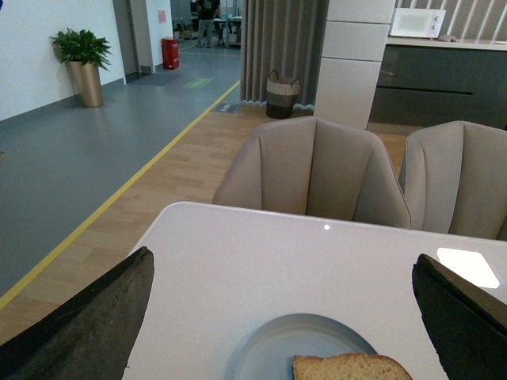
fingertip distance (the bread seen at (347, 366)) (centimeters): 32.9
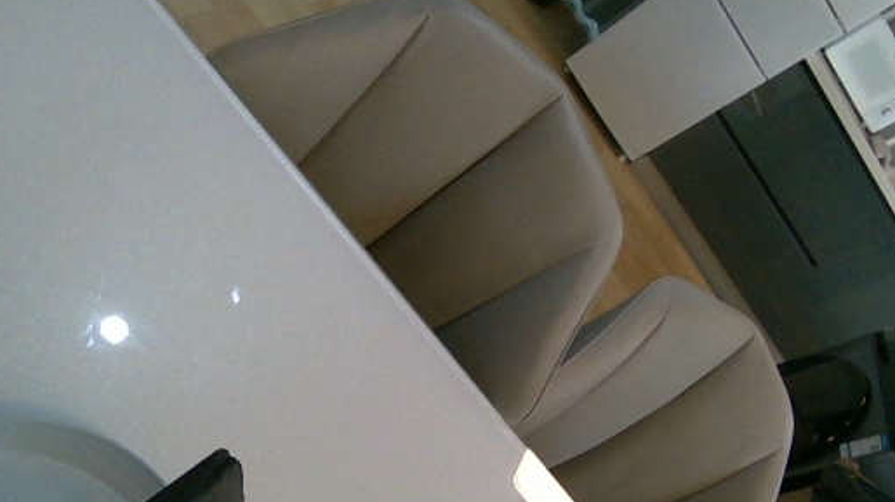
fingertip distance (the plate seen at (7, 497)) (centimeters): 37.0
